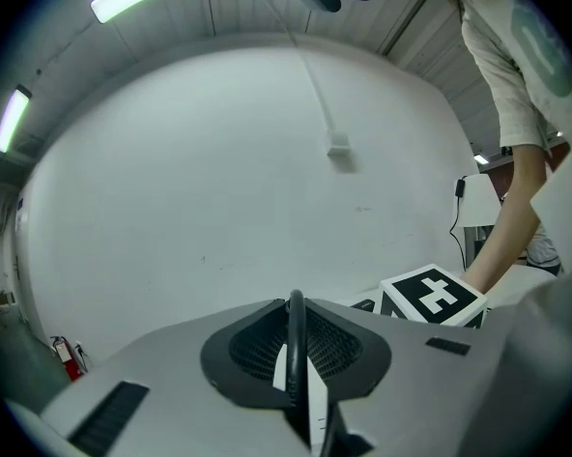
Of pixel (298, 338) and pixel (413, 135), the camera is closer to pixel (298, 338).
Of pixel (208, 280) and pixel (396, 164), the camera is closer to pixel (208, 280).
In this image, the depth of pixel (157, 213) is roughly 42.7 cm.
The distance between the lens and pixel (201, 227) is 44.4 cm.
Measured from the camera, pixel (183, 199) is 44.2 cm away.
